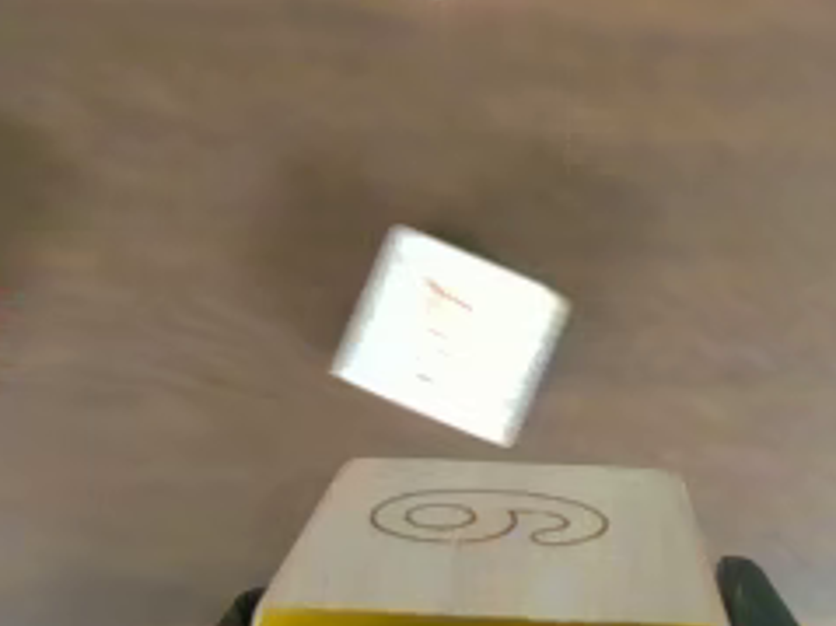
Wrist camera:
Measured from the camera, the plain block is twenty-one centimetres away.
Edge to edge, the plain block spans four centimetres.
